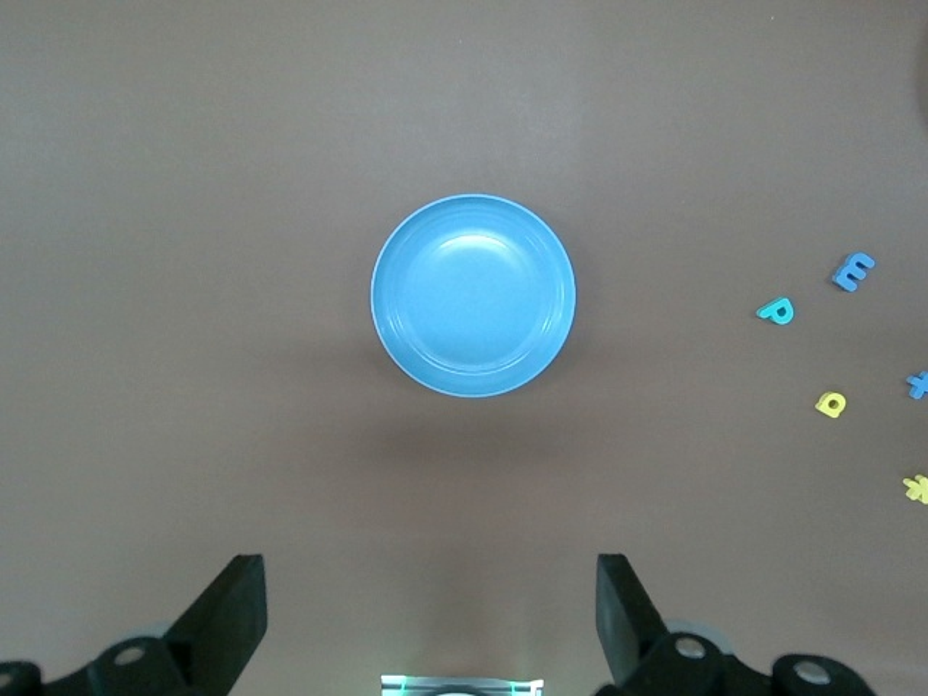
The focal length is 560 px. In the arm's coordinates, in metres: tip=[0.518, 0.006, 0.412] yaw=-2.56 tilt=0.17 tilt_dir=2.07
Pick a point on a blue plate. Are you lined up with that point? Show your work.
Blue plate: pixel (473, 296)
Spot straight below the gripper: (463, 309)
Offset right in the picture ≈ 0.010 m
Offset up in the picture ≈ 0.013 m
Picture right, in the arm's axes = (cos(yaw), sin(yaw)) = (cos(-2.56), sin(-2.56)) = (-0.836, -0.549)
Picture up, in the arm's axes = (-sin(yaw), cos(yaw)) = (0.549, -0.836)
Move = offset right × picture right + offset up × picture up = 0.010 × (-0.836, -0.549) + 0.013 × (0.549, -0.836) = (-0.001, -0.016) m
Target = tip + move = (0.518, 0.006) + (-0.001, -0.016) = (0.517, -0.010) m
Length of the move = √((-0.001)² + (-0.016)²) = 0.016 m
Lined up (within 0.02 m)? 0.016 < 0.02, so yes
